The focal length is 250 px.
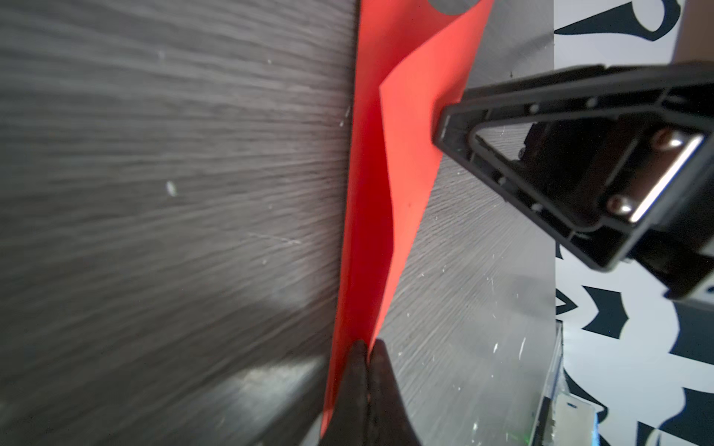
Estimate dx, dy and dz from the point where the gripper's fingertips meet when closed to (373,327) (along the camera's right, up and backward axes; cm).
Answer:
(0.4, 1.1, 0.1)

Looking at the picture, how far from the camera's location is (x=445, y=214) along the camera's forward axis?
152 mm

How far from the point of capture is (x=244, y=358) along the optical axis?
0.068 m

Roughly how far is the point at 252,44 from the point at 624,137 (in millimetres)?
120

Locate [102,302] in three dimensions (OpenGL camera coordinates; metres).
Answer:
(-0.052, -0.016, -0.049)

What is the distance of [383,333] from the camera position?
112 mm

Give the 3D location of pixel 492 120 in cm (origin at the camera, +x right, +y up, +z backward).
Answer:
(5.0, 3.4, -9.8)

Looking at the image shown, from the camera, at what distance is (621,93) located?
82 mm

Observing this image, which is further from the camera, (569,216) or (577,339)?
(577,339)

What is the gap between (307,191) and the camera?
0.081 metres

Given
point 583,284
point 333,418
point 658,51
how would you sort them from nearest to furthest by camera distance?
point 333,418 < point 658,51 < point 583,284

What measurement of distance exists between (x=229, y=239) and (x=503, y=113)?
0.103m

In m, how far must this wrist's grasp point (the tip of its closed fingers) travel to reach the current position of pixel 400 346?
0.035

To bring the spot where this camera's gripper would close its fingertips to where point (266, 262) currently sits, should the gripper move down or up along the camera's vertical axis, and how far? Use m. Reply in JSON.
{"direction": "up", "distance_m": 0.038}

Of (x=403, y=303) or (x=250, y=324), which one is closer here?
(x=250, y=324)

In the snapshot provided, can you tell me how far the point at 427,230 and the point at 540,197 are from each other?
0.054 meters

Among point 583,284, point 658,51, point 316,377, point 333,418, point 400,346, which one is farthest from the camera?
point 583,284

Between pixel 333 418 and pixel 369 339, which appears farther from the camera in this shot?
pixel 369 339

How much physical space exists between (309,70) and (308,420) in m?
0.109

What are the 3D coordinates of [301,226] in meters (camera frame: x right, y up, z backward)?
(-0.020, -0.004, -0.080)

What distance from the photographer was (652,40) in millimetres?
417

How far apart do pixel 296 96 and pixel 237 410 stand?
86 millimetres

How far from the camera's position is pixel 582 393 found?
23.18 inches

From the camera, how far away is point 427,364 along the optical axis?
0.462 feet

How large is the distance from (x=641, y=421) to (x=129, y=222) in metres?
0.886

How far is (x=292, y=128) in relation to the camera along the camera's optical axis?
0.251 feet

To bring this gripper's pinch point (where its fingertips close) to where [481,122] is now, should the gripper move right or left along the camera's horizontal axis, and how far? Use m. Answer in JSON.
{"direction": "right", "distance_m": 0.047}
